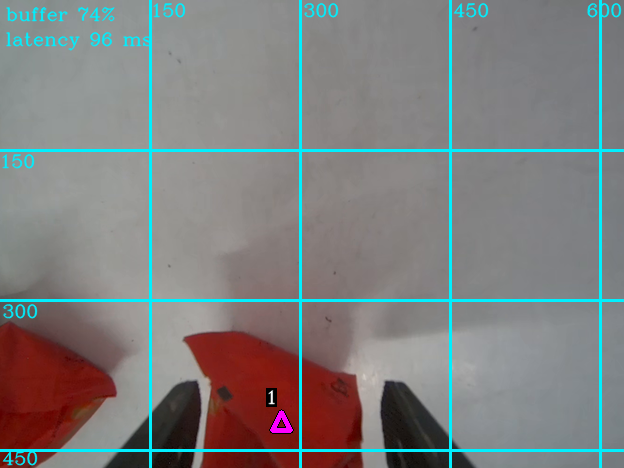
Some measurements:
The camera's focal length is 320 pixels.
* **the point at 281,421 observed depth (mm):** 77
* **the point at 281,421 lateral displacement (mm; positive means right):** -4
